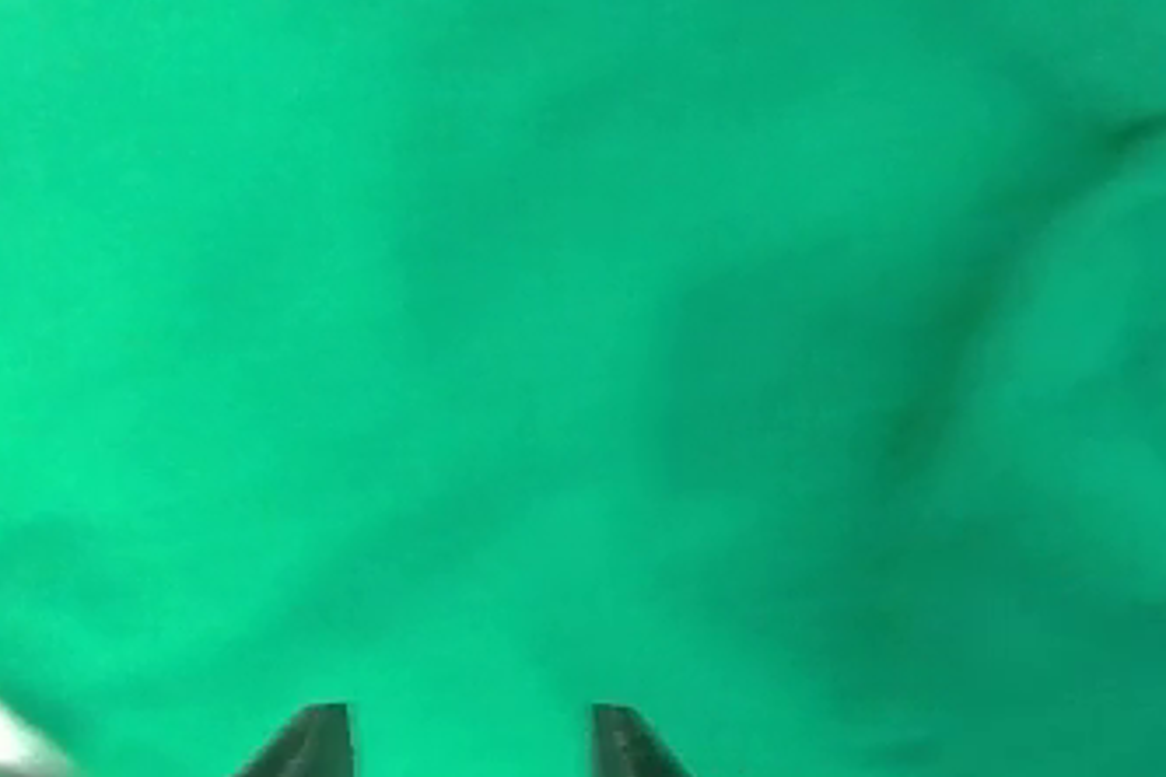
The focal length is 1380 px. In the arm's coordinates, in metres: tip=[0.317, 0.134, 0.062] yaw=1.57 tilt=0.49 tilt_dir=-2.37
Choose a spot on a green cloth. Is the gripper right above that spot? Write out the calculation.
Green cloth: at (901, 250)
Spot straight below the gripper: (598, 537)
Offset right in the image ≈ 0.035 m
Offset up in the image ≈ 0.044 m
Image right, in the arm's axes = (cos(yaw), sin(yaw)) = (cos(1.57), sin(1.57)) = (0.001, 1.000)
Image up, in the arm's axes = (-sin(yaw), cos(yaw)) = (-1.000, 0.001)
Move = offset right × image right + offset up × image up = 0.035 × (0.001, 1.000) + 0.044 × (-1.000, 0.001) = (-0.044, 0.035) m
Target = tip + move = (0.317, 0.134) + (-0.044, 0.035) = (0.273, 0.169) m
Distance to move = √((-0.044)² + 0.035²) = 0.056 m
Lined up (within 0.02 m)? 0.056 ≥ 0.02, so no
